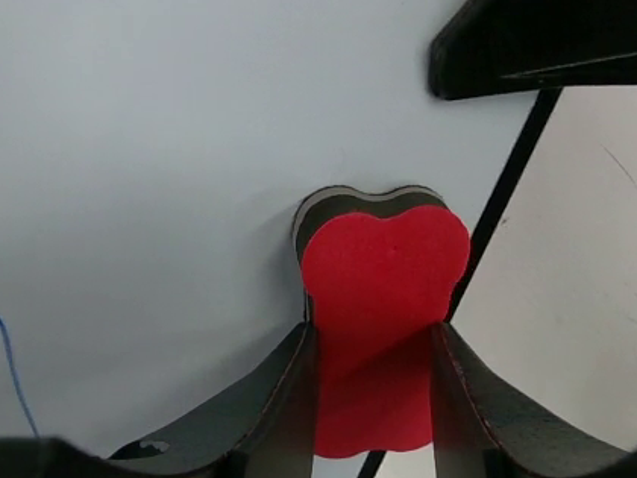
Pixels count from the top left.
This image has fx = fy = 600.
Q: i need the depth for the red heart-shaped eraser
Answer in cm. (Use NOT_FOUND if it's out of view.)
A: 13.6 cm
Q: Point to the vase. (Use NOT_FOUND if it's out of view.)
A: NOT_FOUND
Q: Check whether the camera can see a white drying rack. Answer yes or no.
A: no
